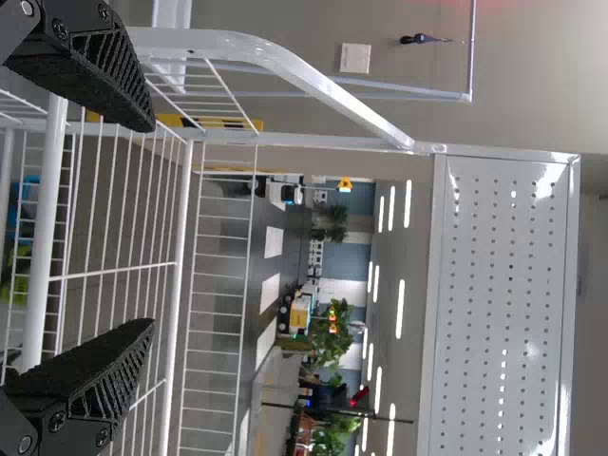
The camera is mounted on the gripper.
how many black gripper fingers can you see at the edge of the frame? two
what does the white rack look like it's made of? white-coated metal wire and tubing
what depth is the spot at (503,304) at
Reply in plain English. Close to 0.49 meters.
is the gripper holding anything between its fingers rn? no, nothing
